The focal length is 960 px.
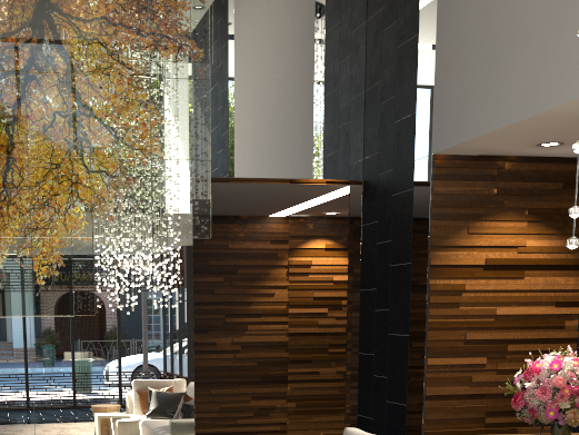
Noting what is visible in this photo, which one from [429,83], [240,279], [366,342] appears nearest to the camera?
[429,83]

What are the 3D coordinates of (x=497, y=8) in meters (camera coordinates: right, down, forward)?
(1.30, -1.25, 6.93)

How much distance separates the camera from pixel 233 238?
11589 millimetres

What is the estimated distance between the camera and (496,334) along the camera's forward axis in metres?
7.71

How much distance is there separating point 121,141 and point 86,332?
1675mm

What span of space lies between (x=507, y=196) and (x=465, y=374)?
1.36 meters

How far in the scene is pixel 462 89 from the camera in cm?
730

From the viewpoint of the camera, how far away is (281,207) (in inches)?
431

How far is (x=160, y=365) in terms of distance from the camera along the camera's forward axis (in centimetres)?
828

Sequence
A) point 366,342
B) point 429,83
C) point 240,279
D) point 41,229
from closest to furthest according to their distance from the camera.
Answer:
1. point 41,229
2. point 429,83
3. point 366,342
4. point 240,279

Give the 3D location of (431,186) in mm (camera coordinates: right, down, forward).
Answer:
(1051, -200, 7672)

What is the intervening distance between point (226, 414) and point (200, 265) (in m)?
1.77

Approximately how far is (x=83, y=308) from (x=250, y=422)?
4.68m

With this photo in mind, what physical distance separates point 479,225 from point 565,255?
77cm

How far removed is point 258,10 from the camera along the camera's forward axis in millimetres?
8829

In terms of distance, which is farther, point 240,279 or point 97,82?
point 240,279

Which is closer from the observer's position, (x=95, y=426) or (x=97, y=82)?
(x=97, y=82)

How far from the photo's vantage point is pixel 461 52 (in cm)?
736

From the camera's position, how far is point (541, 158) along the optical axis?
7924mm

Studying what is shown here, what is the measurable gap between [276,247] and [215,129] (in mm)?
3317

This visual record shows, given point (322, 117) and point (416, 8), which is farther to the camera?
point (322, 117)

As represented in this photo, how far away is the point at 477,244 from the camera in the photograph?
7719mm

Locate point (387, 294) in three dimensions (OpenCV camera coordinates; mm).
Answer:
(822, 633, 8311)
